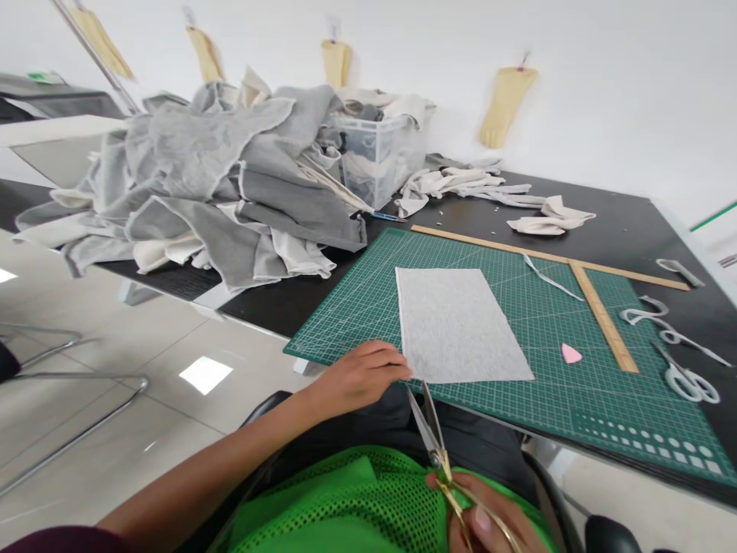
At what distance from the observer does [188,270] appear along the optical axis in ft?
1.719

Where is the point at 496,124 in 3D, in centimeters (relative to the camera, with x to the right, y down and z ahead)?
(50.9, -80.2, 87.2)

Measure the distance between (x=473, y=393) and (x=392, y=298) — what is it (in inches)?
9.13

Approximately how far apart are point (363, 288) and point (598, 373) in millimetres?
433

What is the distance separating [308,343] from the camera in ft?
1.265

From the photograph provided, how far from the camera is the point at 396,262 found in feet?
1.712

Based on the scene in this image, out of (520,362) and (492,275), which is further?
(492,275)

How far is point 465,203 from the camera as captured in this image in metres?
0.763

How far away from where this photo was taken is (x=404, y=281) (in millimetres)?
474

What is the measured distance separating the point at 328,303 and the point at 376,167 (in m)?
0.453

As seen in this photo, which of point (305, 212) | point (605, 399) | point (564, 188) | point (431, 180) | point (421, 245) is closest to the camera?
point (605, 399)

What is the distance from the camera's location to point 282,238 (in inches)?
18.69

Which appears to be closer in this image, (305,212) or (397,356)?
(397,356)

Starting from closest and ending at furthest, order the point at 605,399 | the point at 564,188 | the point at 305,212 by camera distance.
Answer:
the point at 605,399 < the point at 305,212 < the point at 564,188

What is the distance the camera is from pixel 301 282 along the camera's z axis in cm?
54.8

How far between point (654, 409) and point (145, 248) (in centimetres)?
91.9

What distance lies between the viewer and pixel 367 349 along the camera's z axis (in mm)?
321

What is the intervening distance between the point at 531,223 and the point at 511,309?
39.2cm

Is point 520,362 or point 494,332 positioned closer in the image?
point 520,362

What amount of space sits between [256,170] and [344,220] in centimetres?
19.0

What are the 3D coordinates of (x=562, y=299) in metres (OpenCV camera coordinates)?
(0.403, 0.063, 0.441)

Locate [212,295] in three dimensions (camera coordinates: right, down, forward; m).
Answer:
(-0.278, 0.045, 0.470)

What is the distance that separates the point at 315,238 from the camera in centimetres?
48.5
